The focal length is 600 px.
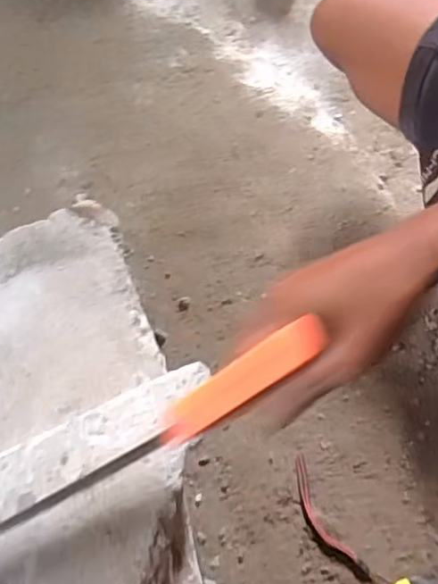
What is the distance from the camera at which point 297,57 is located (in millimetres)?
808

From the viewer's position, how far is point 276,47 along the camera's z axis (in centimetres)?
81.1

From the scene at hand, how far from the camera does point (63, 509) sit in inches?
19.18

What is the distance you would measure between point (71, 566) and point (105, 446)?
77 millimetres

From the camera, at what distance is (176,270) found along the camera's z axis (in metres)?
0.70

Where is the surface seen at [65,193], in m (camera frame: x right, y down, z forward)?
(-0.188, -0.128, 0.734)

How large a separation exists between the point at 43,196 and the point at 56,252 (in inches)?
5.94

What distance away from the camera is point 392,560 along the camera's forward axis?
0.62 metres

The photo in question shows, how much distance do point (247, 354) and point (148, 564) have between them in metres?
0.20

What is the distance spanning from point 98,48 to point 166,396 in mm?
540

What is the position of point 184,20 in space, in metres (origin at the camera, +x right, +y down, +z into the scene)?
(-0.053, -0.401, 0.822)

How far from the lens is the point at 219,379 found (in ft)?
1.23

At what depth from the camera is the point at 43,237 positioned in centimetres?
62.4

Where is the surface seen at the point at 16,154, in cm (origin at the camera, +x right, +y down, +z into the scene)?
(-26.1, -18.4, 76.3)

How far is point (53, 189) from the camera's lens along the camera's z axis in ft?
2.43

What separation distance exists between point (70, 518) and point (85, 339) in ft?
0.54

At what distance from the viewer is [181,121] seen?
77.3 centimetres

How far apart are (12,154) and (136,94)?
180 millimetres
